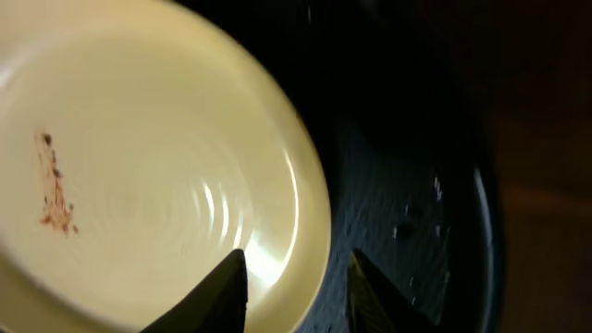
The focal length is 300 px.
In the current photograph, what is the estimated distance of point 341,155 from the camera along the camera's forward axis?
0.434 ft

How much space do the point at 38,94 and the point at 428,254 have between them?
7.70 inches

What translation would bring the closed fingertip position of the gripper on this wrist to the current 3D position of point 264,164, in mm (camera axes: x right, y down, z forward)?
(-13, -35, 38)

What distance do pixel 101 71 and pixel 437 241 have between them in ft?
0.558

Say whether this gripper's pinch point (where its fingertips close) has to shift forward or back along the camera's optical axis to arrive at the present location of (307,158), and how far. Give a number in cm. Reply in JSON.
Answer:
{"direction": "forward", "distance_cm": 3.6}

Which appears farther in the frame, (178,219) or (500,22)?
(178,219)

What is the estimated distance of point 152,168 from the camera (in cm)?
14.0

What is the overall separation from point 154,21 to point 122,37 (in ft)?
0.053

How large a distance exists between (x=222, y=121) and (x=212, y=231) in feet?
0.177

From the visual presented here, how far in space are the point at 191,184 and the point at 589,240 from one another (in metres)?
0.183

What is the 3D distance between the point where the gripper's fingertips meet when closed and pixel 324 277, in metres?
0.061

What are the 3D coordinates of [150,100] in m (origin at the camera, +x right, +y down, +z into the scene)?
(-0.063, -0.028, 0.131)

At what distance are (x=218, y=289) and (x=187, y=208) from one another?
0.274ft

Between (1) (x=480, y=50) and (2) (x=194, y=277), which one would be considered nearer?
(1) (x=480, y=50)

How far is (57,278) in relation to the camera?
16.2 cm

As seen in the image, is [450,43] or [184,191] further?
[184,191]

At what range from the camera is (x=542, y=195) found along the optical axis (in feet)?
0.427

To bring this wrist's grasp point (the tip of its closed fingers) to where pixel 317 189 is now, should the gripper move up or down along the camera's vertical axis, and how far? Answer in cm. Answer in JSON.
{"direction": "up", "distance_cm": 2.4}

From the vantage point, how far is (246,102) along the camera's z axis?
12.6cm

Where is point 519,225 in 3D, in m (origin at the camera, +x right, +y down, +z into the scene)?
(0.103, 0.027, 0.135)

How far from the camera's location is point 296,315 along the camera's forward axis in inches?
6.01

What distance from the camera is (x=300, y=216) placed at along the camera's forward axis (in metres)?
0.138

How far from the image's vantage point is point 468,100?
121mm

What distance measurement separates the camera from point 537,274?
0.141m

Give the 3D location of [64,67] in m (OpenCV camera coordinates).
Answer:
(-0.100, -0.043, 0.130)
